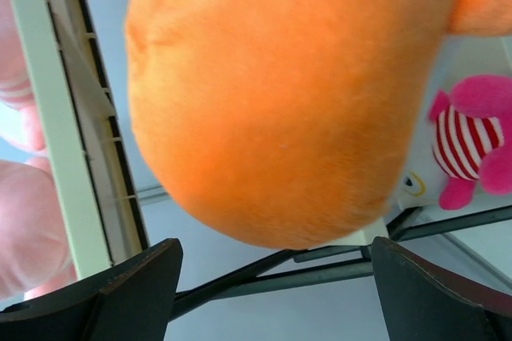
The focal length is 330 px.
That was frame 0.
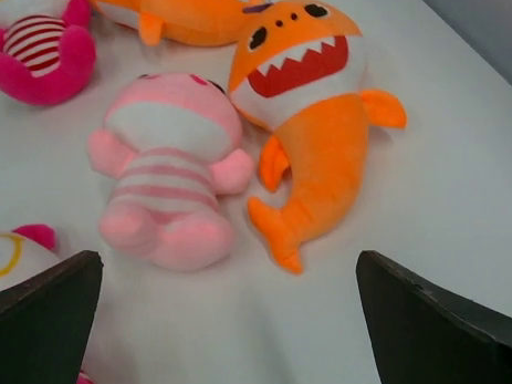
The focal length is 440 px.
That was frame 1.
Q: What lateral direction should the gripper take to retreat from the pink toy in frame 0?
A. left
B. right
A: A.
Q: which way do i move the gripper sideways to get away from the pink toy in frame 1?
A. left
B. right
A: B.
